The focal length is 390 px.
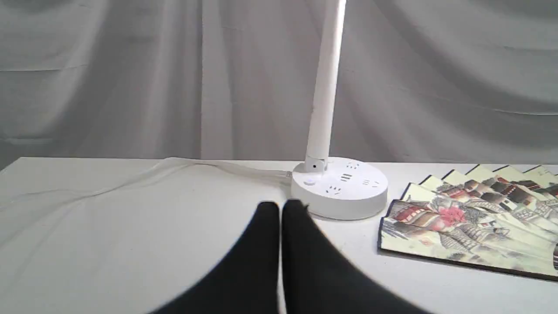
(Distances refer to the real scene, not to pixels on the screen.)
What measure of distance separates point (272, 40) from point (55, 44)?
77.9 cm

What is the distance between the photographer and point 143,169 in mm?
679

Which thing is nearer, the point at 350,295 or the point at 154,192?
the point at 350,295

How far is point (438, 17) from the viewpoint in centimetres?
147.2

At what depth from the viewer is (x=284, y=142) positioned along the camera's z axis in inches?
57.94

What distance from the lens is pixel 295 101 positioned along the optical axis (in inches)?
56.90

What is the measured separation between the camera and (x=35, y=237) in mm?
494

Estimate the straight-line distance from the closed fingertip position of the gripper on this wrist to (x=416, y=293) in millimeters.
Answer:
356

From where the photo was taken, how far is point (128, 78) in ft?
4.67

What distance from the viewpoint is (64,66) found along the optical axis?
143.7 centimetres

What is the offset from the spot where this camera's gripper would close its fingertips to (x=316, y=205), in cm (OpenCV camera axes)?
(5.6, 7.0, 42.6)

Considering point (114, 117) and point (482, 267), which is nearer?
point (482, 267)

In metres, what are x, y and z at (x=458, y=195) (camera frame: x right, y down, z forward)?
(0.280, 0.093, 0.603)

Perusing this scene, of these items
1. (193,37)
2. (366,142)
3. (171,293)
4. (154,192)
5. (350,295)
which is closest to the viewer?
(350,295)

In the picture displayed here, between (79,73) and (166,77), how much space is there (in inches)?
12.71

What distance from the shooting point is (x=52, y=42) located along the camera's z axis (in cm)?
141.9

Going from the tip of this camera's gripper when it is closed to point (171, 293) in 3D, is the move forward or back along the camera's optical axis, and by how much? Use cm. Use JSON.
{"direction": "forward", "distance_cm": 28.6}

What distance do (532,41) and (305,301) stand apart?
5.660ft

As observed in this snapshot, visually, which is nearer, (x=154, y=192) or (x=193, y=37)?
(x=154, y=192)

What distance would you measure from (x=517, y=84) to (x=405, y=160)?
0.50 meters

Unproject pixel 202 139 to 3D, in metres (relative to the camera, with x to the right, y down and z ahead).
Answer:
(-0.271, 0.021, 1.474)

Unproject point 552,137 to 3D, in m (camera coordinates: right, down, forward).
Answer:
(1.081, 0.015, 1.538)

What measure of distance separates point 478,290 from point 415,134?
124.6 centimetres

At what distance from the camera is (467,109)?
1552 millimetres

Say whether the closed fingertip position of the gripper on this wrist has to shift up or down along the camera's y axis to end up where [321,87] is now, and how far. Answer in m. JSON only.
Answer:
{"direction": "up", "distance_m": 0.095}

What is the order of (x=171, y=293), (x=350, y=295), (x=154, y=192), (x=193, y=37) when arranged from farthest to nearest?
(x=193, y=37), (x=154, y=192), (x=171, y=293), (x=350, y=295)

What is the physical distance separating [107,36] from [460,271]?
1337mm
